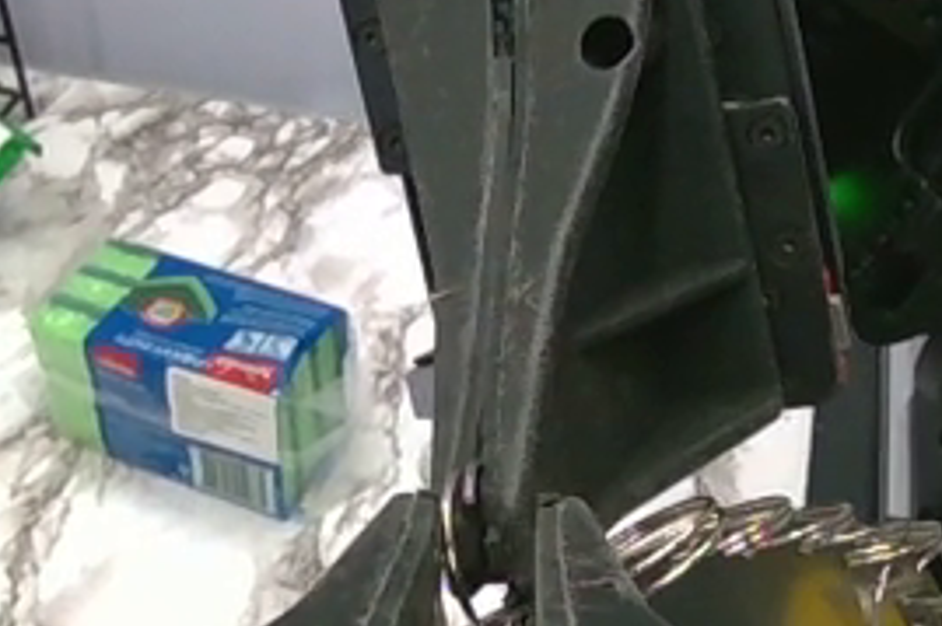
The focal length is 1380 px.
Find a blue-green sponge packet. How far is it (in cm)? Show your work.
Location: (190, 372)
Endpoints: (33, 322), (349, 427)
Size in pixels = sqrt((349 - 33)^2 + (427 - 322)^2) = 333 px
True size ≈ 13.8 cm
Depth = focal length * true size / size in pixels = 1380 * 13.8 / 333 = 57.2 cm
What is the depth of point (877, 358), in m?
0.693
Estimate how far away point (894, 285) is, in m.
0.335
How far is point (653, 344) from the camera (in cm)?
21.1
